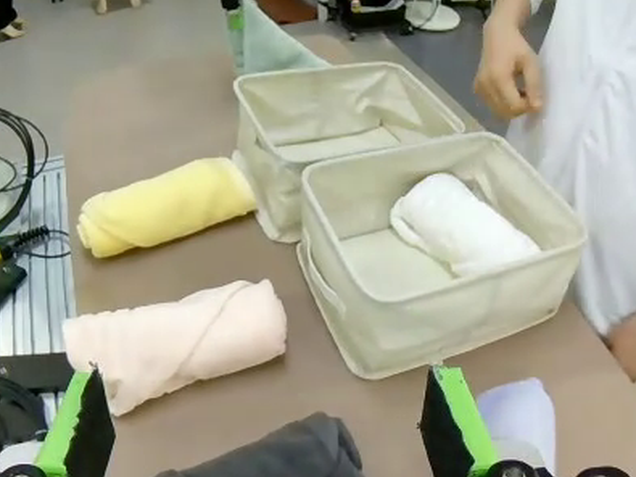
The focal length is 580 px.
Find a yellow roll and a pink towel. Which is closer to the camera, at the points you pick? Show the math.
Yellow roll: pixel (155, 211), depth ~ 72.9 cm
Pink towel: pixel (148, 350), depth ~ 56.3 cm
Depths: 56.3 < 72.9
Answer: pink towel
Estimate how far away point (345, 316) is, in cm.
59.3
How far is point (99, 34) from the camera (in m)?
3.309
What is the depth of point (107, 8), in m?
3.621
